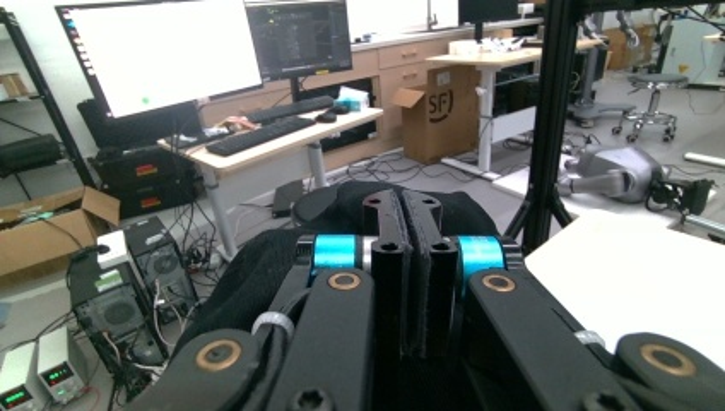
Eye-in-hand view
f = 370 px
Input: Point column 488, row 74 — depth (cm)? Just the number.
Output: 215.8
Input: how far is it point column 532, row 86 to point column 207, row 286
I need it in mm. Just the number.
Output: 2401
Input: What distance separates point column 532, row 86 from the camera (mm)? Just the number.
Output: 2562
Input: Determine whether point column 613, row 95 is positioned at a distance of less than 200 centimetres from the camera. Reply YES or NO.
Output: NO
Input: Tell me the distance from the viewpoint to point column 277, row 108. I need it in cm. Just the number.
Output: 175.1
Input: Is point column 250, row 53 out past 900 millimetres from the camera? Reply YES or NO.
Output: YES
